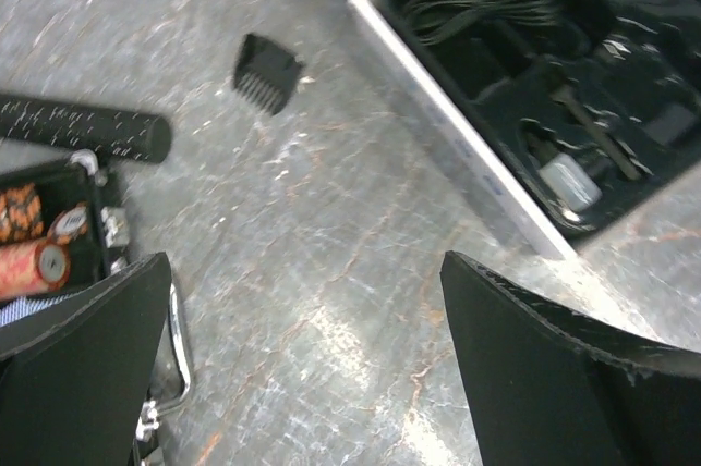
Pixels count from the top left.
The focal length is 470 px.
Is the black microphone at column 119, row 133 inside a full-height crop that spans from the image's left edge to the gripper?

yes

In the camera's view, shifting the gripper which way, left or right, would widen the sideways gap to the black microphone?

right

